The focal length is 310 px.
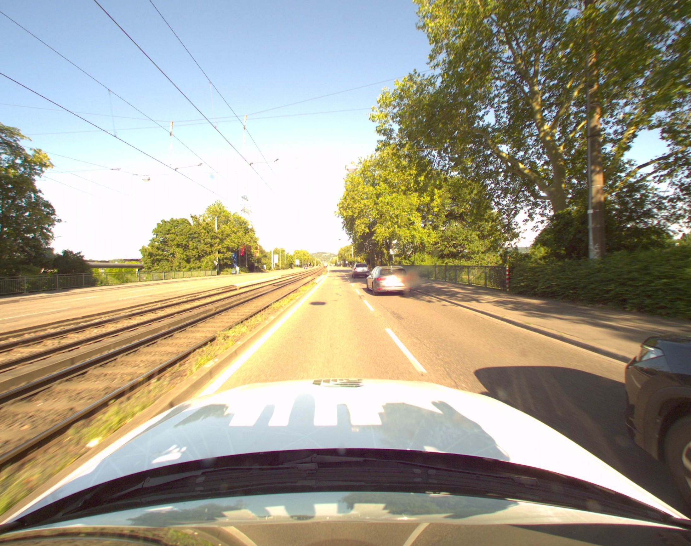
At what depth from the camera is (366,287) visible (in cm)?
2021

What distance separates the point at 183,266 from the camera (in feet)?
168

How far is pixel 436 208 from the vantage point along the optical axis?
148 ft

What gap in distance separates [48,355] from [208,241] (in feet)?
213

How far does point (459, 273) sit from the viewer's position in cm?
2009

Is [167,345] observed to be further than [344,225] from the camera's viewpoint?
No

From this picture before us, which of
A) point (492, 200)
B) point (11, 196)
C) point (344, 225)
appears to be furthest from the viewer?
point (344, 225)

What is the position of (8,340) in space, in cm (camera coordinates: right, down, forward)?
(-831, 164, 726)

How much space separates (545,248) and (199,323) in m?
13.6

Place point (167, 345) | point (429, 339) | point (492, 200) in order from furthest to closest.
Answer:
1. point (492, 200)
2. point (167, 345)
3. point (429, 339)

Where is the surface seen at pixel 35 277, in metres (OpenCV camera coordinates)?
(-24.51, 0.36, 23.21)

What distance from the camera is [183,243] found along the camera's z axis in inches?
2049

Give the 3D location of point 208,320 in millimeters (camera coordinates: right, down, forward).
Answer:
(-4480, 1525, 9890)

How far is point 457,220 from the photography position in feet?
165

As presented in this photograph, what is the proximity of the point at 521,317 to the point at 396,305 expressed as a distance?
13.3 feet

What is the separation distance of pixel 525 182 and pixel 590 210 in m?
8.96

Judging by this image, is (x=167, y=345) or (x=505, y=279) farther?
(x=505, y=279)

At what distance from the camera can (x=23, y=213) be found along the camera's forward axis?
24.8 m

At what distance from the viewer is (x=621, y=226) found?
1150 centimetres

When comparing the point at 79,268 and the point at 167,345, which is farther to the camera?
the point at 79,268

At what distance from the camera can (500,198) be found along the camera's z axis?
20935 millimetres

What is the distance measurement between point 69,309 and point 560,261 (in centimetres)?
1979

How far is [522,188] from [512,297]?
13.6 m
